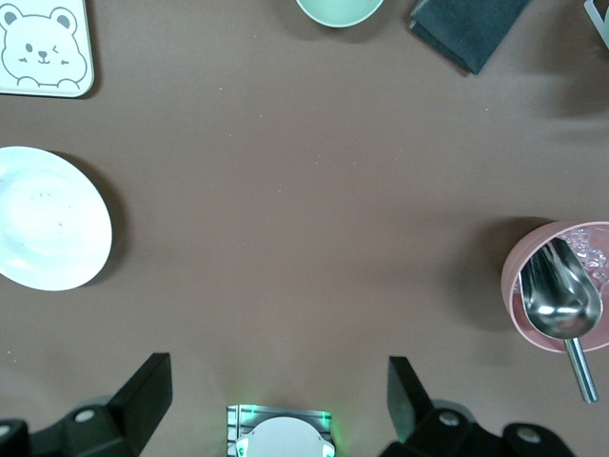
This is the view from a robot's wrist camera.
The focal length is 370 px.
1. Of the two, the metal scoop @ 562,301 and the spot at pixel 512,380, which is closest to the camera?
The metal scoop @ 562,301
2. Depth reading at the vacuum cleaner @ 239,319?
The camera can't see the vacuum cleaner from here.
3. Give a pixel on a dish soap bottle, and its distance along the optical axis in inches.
I can't spot any dish soap bottle.
